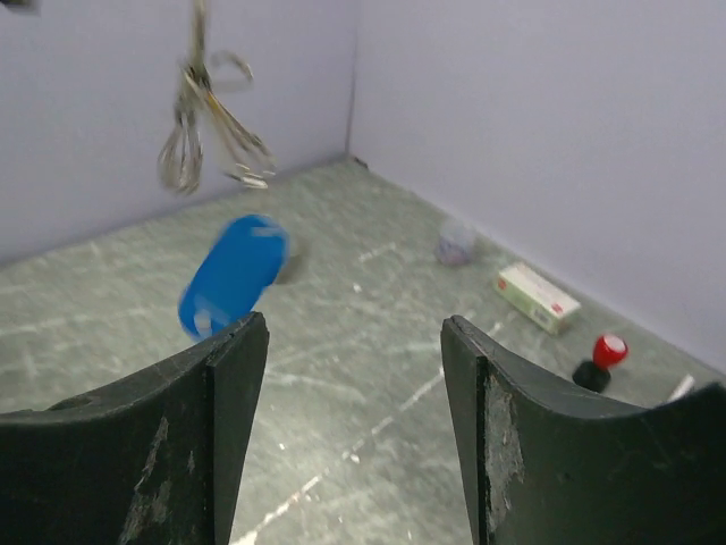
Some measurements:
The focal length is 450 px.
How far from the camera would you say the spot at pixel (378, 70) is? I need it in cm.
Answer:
85.7 cm
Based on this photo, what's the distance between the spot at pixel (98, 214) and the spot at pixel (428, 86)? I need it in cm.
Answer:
58.5 cm
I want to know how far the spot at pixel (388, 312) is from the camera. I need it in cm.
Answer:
62.1 cm
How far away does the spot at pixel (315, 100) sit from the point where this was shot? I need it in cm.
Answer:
87.0 cm
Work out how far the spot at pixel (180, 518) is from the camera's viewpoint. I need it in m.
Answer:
0.084 m
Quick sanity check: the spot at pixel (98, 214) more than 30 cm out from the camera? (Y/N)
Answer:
Y
